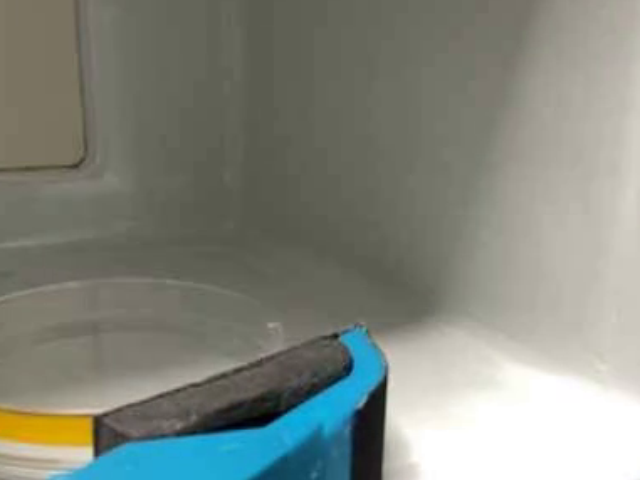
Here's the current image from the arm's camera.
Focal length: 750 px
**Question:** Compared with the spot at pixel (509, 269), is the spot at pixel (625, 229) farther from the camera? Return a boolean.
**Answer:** false

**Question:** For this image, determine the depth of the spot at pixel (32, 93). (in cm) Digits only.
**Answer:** 35.6

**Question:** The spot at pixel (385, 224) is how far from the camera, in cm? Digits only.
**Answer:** 31.2

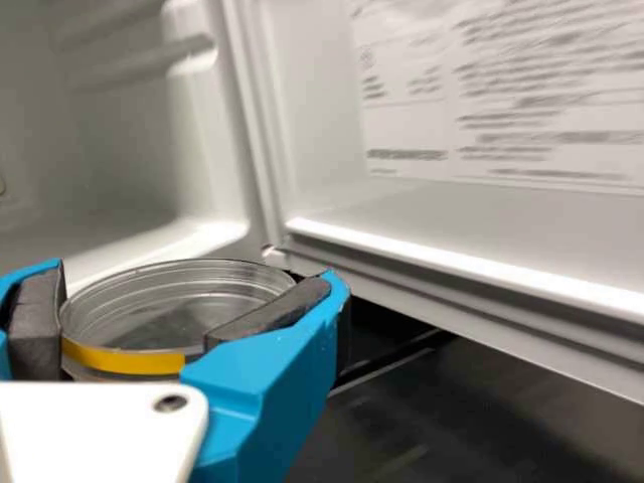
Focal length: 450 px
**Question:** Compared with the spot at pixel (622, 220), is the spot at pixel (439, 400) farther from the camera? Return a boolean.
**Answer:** true

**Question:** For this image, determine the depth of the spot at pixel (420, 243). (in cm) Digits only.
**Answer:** 25.5

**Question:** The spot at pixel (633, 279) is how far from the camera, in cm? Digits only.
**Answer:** 17.2

